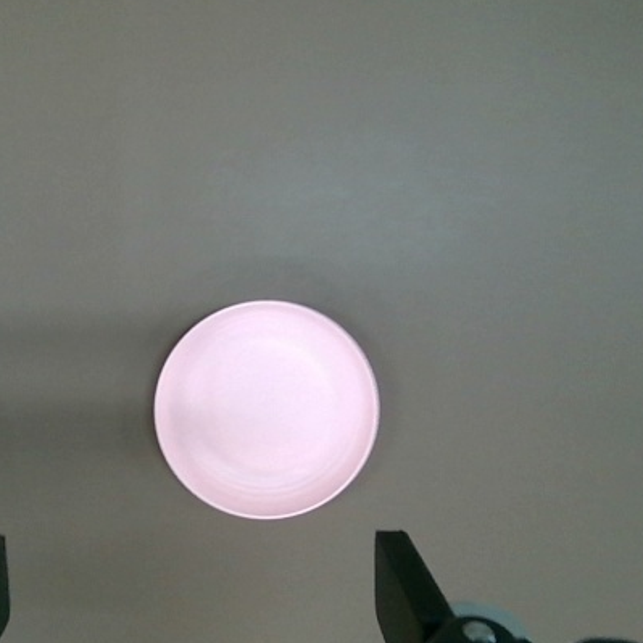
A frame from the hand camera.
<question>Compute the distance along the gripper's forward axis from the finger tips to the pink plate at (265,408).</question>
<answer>40.1 centimeters</answer>
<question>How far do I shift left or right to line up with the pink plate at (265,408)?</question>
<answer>Right: 4.4 centimeters</answer>
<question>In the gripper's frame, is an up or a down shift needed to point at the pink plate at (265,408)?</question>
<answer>Down</answer>
